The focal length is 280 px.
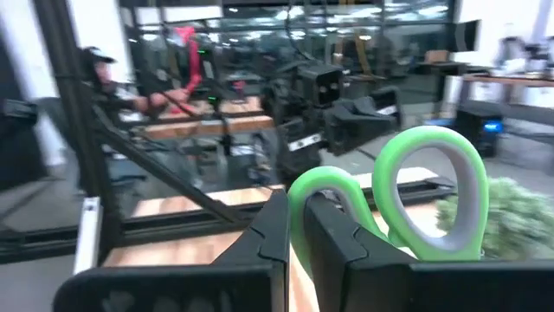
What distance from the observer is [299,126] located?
0.348 meters

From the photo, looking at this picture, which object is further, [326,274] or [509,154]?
[509,154]

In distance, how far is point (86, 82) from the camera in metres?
0.429

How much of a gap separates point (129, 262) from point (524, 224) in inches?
22.27

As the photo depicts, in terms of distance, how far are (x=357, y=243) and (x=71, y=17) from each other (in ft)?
1.698

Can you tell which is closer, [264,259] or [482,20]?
[264,259]

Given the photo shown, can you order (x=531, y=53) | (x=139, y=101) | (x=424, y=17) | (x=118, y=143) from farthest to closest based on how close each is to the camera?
(x=424, y=17), (x=531, y=53), (x=139, y=101), (x=118, y=143)

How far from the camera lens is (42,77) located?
3022 millimetres

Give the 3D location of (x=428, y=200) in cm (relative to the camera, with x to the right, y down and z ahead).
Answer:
(33.5, 10.2, 61.3)

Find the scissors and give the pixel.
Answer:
(407,204)

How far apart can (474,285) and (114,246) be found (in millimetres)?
590

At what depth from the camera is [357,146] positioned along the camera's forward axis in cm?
33.8

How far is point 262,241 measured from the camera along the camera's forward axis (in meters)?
0.067

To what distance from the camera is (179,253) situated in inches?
19.31

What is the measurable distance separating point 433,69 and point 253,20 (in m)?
2.616

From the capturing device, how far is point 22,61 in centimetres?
283.4

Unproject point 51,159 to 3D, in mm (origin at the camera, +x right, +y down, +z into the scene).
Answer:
(-2471, 63, 3070)

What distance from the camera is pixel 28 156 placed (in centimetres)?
289.5
